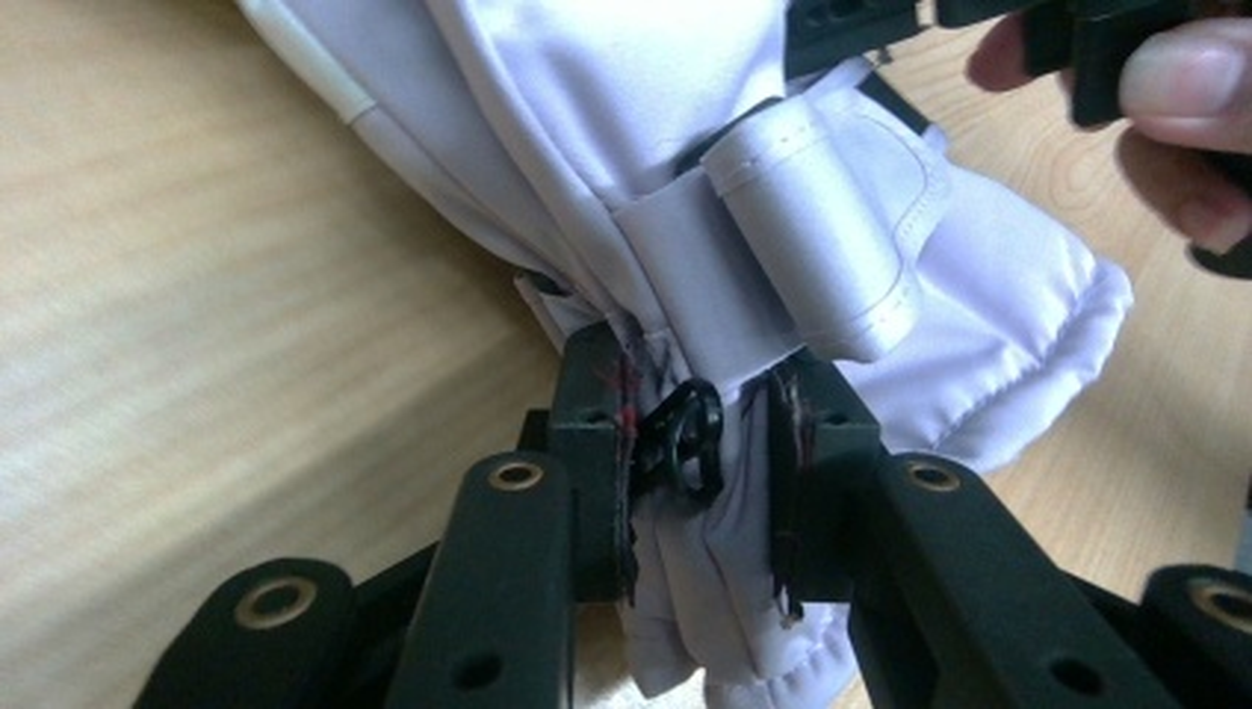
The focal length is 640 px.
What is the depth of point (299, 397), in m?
0.110
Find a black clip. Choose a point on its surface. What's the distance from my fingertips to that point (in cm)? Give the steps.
Where the fingertips would meet: pixel (680, 397), depth ≈ 11.4 cm
Black clip: pixel (680, 429), depth ≈ 8.9 cm
Ahead = object depth - fingertip depth = 8.9 - 11.4 = -2.5 cm
Right of the fingertips ≈ -0.2 cm
Down from the fingertips ≈ 0.3 cm
Straight-line distance = sqrt(ahead^2 + right^2 + down^2) = sqrt((-2.5)^2 + (-0.2)^2 + 0.3^2) = 2.5 cm
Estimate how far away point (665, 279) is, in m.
0.084
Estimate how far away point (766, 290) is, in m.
0.085
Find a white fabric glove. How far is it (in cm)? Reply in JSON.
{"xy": [532, 107], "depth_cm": 8.0}
